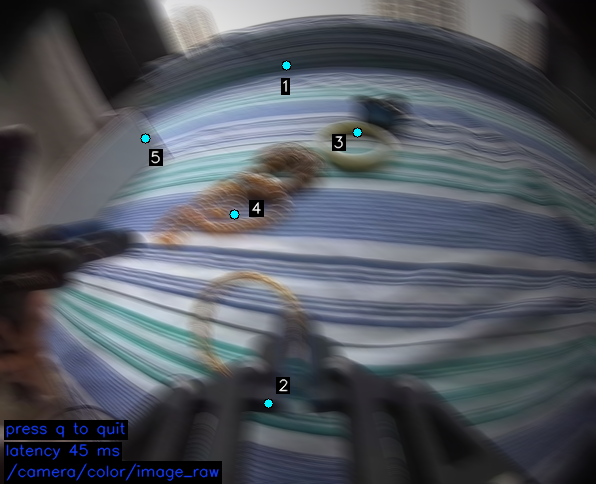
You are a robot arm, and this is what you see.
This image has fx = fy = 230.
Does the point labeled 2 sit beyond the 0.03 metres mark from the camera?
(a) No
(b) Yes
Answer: b
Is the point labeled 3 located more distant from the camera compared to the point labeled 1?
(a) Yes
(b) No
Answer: b
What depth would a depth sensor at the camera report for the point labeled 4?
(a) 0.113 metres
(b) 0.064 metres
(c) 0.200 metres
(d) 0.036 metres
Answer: c
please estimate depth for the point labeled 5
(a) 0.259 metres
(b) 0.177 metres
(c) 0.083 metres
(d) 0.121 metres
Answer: a
